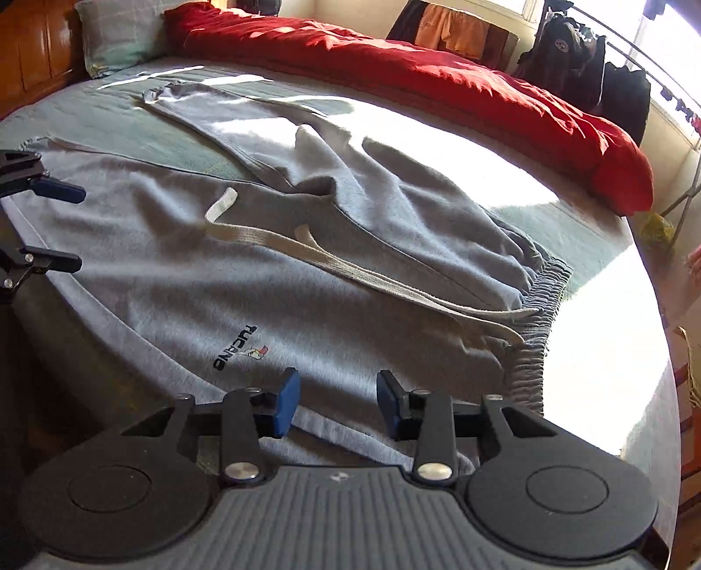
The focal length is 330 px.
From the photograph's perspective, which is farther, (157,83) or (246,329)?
(157,83)

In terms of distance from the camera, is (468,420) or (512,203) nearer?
(468,420)

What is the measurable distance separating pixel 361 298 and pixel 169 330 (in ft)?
0.505

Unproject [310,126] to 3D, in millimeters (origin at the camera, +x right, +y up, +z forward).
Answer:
(-48, 287, 480)

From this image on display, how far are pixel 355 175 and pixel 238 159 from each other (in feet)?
0.522

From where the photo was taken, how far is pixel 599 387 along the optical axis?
27.3 centimetres

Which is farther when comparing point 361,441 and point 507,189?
point 507,189

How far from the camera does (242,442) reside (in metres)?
0.066

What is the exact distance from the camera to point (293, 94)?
633mm

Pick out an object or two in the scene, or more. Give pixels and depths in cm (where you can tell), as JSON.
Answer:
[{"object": "pillow", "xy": [118, 39]}, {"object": "red duvet", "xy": [438, 83], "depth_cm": 64.5}, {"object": "small dark logo", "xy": [231, 346], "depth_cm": 22.9}, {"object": "waistband", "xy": [532, 333], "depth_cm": 25.3}, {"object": "cream drawstring", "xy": [280, 244], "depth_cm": 28.3}, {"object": "bed", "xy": [591, 350], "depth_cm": 30.5}]

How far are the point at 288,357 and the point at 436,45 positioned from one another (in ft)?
6.167

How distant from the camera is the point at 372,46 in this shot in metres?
0.708

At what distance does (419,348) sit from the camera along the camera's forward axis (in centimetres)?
25.3

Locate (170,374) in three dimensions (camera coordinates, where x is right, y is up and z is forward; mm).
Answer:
(-120, -51, 206)

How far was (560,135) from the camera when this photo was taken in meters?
0.583

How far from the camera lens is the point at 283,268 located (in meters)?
0.267

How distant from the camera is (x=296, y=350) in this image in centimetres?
23.9

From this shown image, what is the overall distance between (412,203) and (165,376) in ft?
1.006
